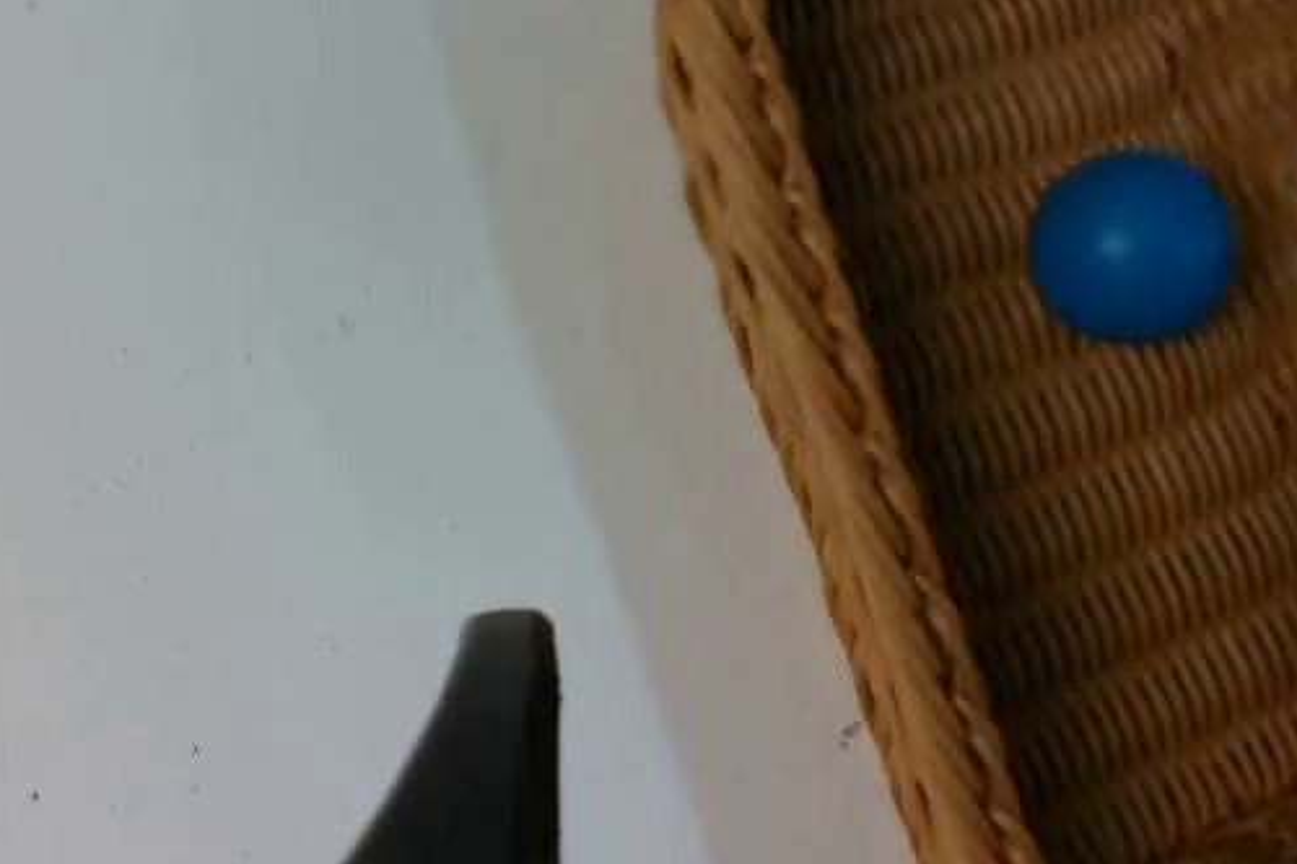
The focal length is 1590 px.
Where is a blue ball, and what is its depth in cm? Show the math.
Location: (1134, 232)
Edges: (1133, 154), (1133, 343)
Span in pixels = 343 - 154 = 189 px
Actual span: about 4.5 cm
Depth = focal length * actual span / span in pixels = 1590 * 4.5 / 189 = 37.9 cm
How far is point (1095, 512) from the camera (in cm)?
40.1
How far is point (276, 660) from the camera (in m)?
0.335
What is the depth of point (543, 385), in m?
0.367
